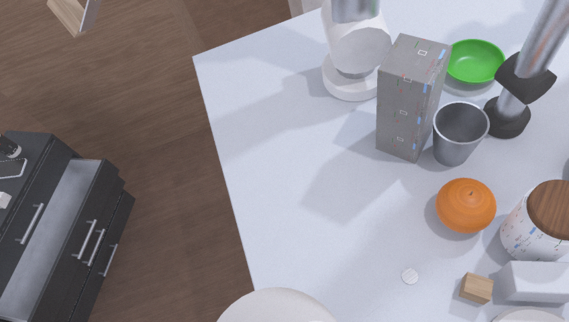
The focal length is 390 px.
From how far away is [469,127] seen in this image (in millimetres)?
625

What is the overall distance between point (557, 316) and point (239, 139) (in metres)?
0.569

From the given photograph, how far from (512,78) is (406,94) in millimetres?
169

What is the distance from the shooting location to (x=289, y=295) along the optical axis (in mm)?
287

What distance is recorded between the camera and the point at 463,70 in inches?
28.89

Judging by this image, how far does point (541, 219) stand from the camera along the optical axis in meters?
0.462

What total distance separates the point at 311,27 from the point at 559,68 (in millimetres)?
490

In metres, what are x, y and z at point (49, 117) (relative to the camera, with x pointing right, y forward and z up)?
(-0.979, 1.607, 0.183)

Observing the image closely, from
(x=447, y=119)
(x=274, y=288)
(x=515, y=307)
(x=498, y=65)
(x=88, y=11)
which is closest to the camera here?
(x=274, y=288)

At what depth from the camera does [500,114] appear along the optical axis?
0.628m

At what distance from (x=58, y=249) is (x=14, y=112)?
54.23 inches

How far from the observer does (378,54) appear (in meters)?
0.660

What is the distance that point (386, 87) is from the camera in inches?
21.10

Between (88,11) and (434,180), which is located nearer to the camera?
(88,11)

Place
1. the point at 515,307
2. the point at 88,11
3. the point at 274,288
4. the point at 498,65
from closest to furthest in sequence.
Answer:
the point at 274,288 → the point at 515,307 → the point at 88,11 → the point at 498,65

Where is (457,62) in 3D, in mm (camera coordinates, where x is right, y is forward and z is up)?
(334, 745, 190)

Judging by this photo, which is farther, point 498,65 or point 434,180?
point 498,65

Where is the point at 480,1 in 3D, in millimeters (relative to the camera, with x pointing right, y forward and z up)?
(414, 817, 339)

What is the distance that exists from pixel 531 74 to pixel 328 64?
0.349 meters

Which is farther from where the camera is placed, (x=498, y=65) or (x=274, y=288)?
(x=498, y=65)

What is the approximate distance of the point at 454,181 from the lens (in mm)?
567

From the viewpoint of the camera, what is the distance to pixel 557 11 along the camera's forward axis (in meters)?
0.451

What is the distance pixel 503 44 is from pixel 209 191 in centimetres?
134.0
